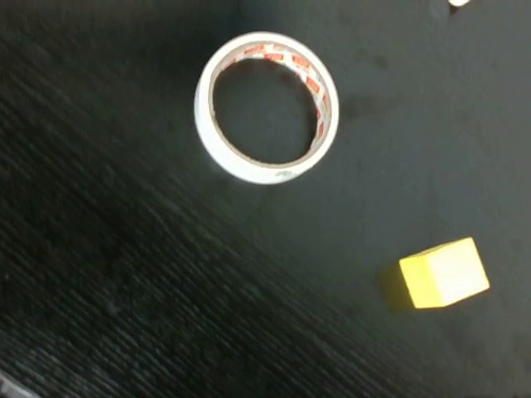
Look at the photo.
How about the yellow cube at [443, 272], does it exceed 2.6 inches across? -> No
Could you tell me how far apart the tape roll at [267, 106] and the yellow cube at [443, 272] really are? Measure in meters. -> 0.159 meters
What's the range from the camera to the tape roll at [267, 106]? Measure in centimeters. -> 43.2 centimeters
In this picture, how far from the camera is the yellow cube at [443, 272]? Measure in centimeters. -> 41.7 centimeters
